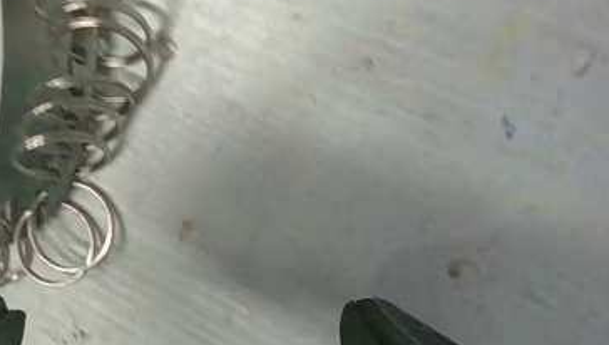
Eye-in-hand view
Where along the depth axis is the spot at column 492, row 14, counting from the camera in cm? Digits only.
14
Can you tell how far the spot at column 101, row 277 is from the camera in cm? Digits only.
19
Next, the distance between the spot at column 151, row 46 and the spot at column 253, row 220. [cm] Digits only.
4
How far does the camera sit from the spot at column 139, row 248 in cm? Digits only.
18
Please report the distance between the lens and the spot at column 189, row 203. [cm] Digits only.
17
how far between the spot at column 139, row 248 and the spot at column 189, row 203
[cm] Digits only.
2
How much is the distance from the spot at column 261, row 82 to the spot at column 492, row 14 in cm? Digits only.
5
